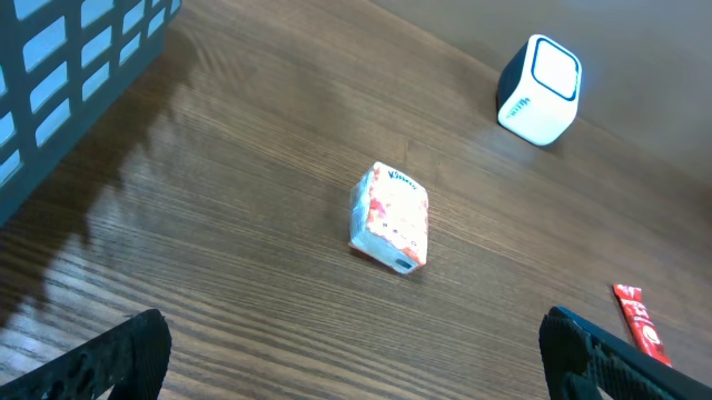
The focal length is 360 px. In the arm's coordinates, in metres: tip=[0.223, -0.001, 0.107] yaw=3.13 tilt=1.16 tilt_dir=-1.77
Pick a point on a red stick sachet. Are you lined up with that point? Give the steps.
Red stick sachet: at (629, 293)
Where the gripper would land if it went straight down: below the image
Error right in the image ≈ 0.358 m
Error up in the image ≈ 0.121 m
Image right, in the arm's axes = (cos(yaw), sin(yaw)) = (cos(3.13), sin(3.13)) = (-1.000, 0.012)
Image up, in the arm's axes = (-sin(yaw), cos(yaw)) = (-0.012, -1.000)
Move = error right × image right + error up × image up = 0.358 × (-1.000, 0.012) + 0.121 × (-0.012, -1.000) = (-0.359, -0.117) m
New position = tip + move = (0.223, -0.001) + (-0.359, -0.117) = (-0.136, -0.118) m
Distance to move = √((-0.359)² + (-0.117)²) = 0.378 m
Lined up (within 0.02 m)? 0.378 ≥ 0.02, so no
